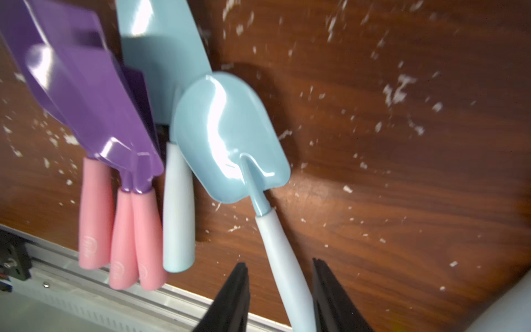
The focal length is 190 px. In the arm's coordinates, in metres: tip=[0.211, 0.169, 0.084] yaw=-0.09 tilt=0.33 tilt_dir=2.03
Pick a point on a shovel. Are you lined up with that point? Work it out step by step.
Shovel: at (222, 130)
Spot straight below the gripper: (283, 213)
Error right in the picture: about -0.047 m
Error up in the picture: about 0.066 m
Picture right, in the arm's axes = (cos(yaw), sin(yaw)) = (cos(-0.09), sin(-0.09)) = (0.996, -0.090)
Picture up, in the arm's axes = (-sin(yaw), cos(yaw)) = (0.090, 0.996)
Move = error right * picture right + error up * picture up = -0.047 * (0.996, -0.090) + 0.066 * (0.090, 0.996) = (-0.041, 0.070) m
Target = tip + move = (0.211, 0.169) + (-0.041, 0.070) = (0.170, 0.239) m
Length of the move = sqrt((-0.041)^2 + 0.070^2) = 0.081 m
Lined up (within 0.02 m)? 0.081 >= 0.02, so no
